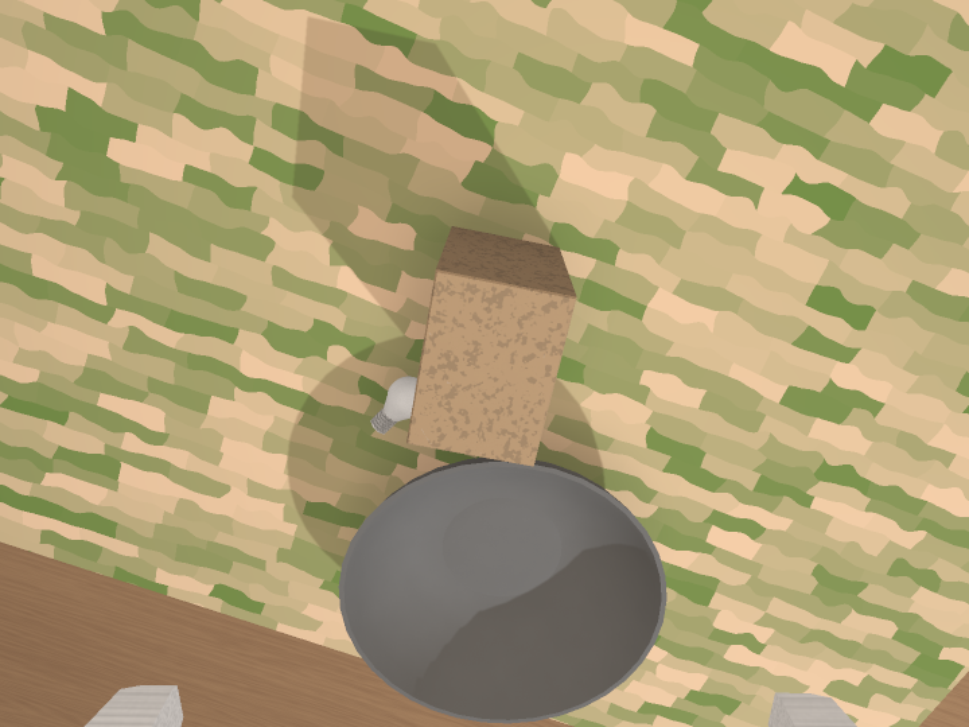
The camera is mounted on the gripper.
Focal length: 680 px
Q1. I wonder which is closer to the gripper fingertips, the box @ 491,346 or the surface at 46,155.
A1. That's the box @ 491,346.

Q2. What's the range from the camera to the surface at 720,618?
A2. I'd estimate 45.9 cm.

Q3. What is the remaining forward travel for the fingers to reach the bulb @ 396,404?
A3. The bulb @ 396,404 is 26.7 cm ahead.

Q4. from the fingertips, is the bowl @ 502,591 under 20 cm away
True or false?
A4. False.

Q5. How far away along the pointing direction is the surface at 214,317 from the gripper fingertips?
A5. Looks like 29.2 cm.

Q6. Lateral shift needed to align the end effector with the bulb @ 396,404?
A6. Looks like 4.8 cm left.

